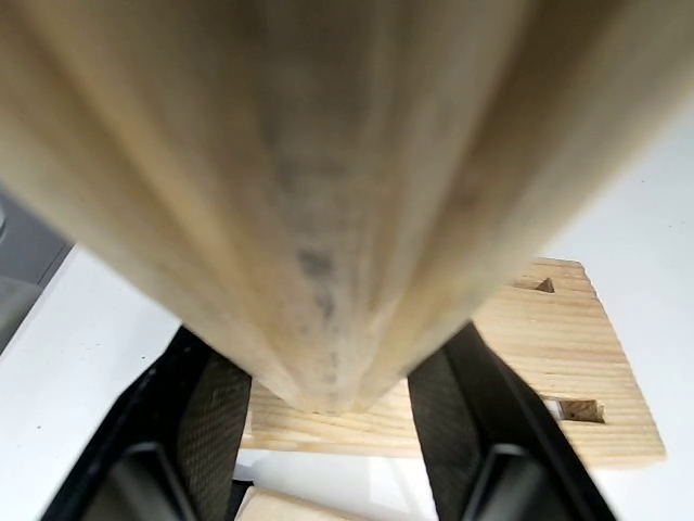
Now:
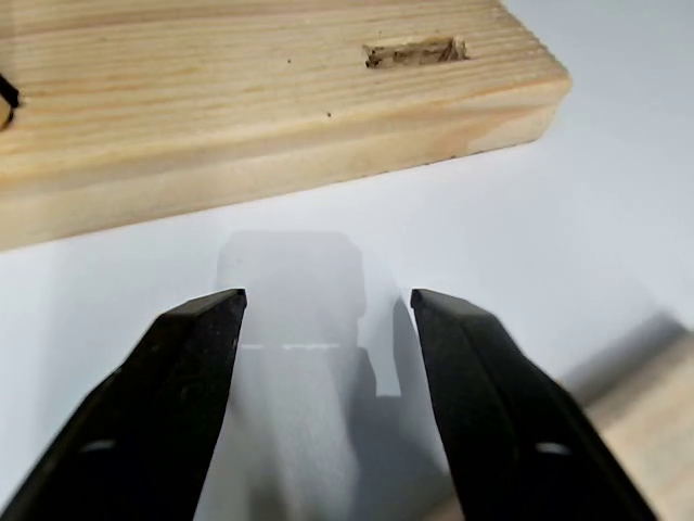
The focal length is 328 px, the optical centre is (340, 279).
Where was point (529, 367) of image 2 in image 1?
on the gripper
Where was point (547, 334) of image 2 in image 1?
out of view
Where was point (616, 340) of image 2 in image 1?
out of view
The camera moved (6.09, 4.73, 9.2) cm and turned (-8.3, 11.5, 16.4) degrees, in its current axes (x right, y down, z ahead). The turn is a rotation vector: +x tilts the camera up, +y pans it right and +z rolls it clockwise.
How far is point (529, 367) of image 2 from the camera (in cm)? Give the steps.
Match in image 1: it moves with the camera, so can't triangulate
Depth by eye ~ 6.2 cm
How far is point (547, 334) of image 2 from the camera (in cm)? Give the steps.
Match in image 1: out of view, so can't triangulate
Depth by eye ~ 11.1 cm
